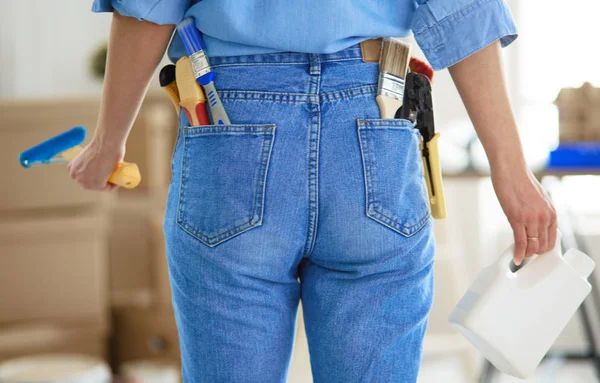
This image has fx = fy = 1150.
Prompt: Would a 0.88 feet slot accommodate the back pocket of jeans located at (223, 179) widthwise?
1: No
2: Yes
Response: 2: Yes

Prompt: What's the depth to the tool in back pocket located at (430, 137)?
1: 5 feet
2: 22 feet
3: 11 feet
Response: 1: 5 feet

